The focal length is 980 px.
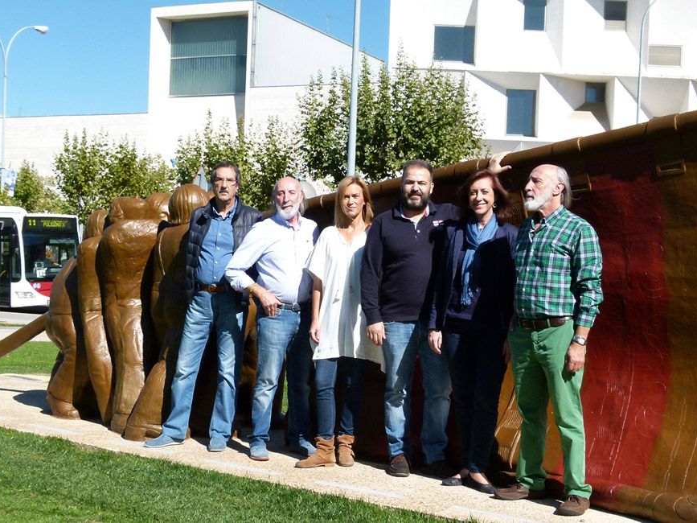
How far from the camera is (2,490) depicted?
531cm

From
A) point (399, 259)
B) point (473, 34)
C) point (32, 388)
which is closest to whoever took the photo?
point (399, 259)

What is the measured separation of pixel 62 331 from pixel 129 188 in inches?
1017

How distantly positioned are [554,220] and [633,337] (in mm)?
820

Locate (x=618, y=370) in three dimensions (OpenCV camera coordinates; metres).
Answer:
(1.47, 0.59, 5.35)

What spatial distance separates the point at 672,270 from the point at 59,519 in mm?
3287

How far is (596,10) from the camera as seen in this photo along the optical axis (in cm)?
3997

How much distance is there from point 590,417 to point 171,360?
324cm

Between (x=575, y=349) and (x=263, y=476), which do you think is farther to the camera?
(x=263, y=476)

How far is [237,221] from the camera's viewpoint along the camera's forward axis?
6810mm

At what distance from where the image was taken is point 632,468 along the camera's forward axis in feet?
16.7

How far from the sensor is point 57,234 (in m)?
28.1

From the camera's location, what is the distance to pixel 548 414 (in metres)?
5.81

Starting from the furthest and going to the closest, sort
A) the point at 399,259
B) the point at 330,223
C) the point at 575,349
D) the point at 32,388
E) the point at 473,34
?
1. the point at 473,34
2. the point at 32,388
3. the point at 330,223
4. the point at 399,259
5. the point at 575,349

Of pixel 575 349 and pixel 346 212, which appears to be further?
pixel 346 212

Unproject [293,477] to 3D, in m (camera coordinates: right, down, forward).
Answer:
(-0.32, 1.28, 5.82)

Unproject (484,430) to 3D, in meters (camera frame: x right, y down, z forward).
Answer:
(0.76, 0.94, 5.49)

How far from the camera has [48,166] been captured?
5323cm

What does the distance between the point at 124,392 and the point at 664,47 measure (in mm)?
36942

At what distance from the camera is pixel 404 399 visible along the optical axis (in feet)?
19.5

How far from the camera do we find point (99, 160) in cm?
3335

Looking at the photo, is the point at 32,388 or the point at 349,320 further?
the point at 32,388

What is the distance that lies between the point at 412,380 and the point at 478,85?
3433 centimetres
